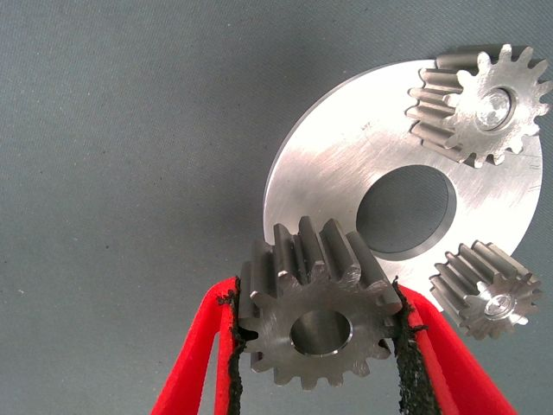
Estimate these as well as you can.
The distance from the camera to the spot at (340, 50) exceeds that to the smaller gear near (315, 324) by 0.048 m.
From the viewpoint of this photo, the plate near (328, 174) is 0.147 m away.
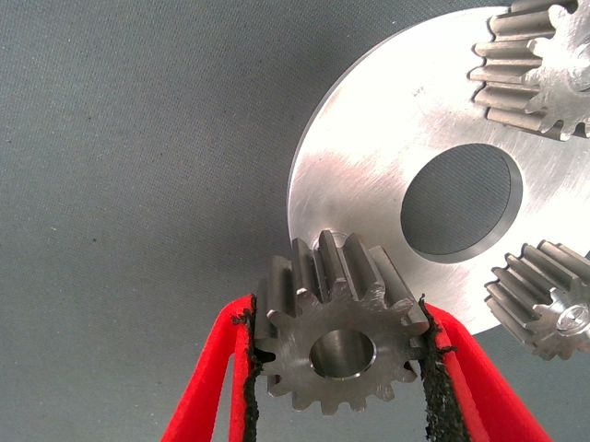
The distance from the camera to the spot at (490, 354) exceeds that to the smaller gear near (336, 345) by 0.102 m.
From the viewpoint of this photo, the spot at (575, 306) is 0.127 m away.
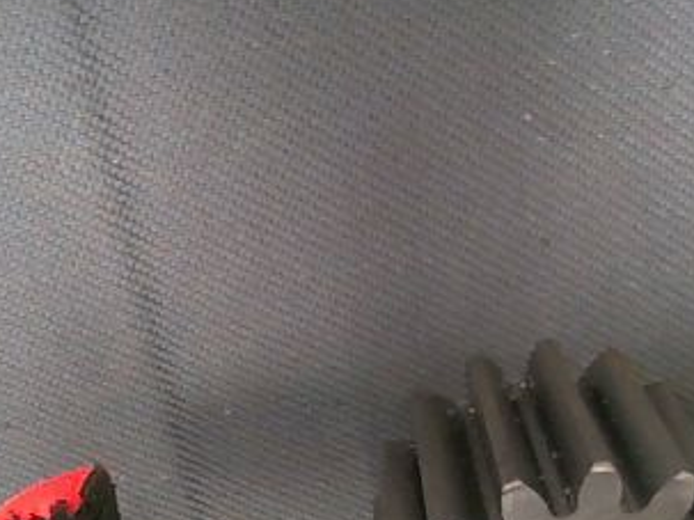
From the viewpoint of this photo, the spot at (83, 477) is 0.088 m away.
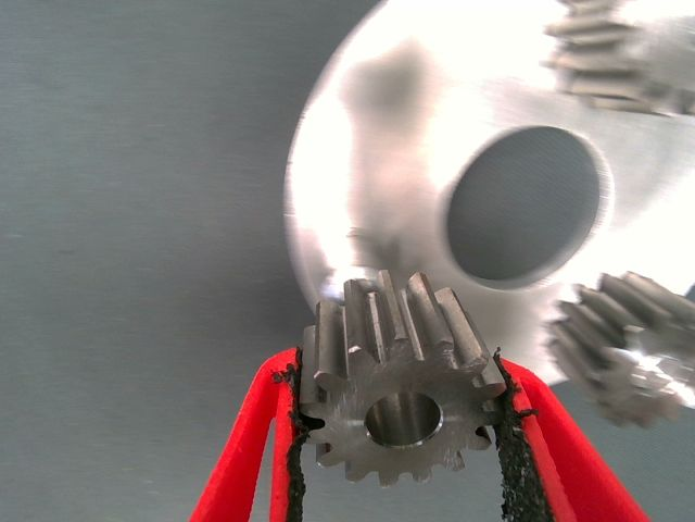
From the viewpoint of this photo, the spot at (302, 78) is 0.115 m away.
